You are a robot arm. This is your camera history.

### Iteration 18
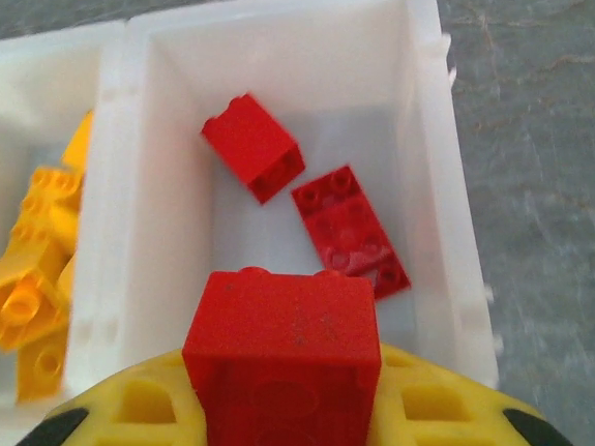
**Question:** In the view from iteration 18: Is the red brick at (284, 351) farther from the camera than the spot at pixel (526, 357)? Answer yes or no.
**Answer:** no

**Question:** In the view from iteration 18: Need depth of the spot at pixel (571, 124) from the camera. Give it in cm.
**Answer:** 20.1


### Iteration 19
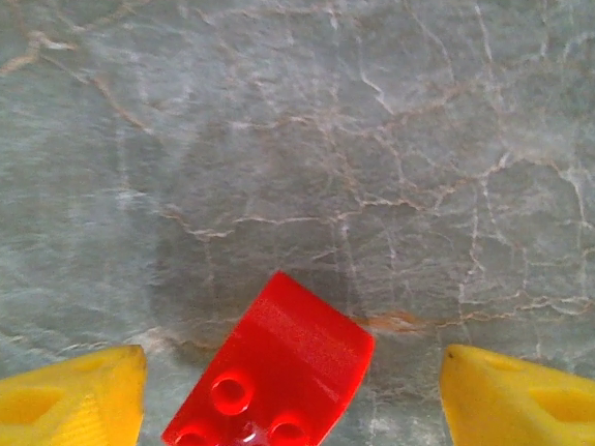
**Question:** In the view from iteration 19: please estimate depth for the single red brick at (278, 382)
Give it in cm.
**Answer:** 9.1

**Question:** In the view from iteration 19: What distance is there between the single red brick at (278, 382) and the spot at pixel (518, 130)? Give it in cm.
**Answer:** 8.5

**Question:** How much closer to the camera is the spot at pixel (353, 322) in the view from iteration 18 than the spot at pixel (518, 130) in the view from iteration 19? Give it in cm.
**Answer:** 3.5

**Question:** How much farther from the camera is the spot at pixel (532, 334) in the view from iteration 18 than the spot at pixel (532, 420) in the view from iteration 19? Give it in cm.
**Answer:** 11.9

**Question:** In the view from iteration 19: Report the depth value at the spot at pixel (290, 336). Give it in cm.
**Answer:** 9.4

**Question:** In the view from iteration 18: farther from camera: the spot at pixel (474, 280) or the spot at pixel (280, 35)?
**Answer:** spot at pixel (280, 35)

